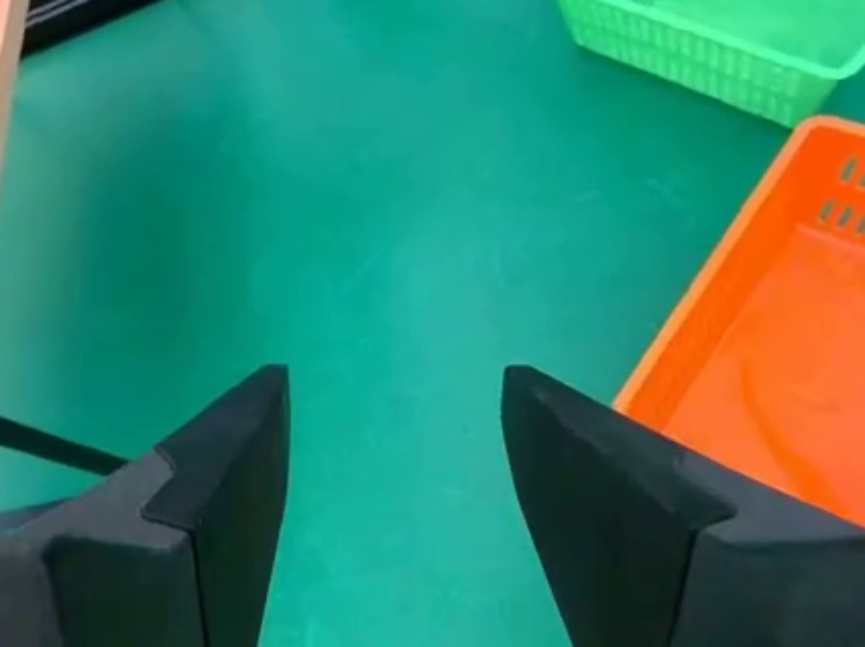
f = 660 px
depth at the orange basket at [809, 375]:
27 cm
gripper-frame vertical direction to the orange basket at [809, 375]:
down
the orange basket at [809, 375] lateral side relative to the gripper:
right
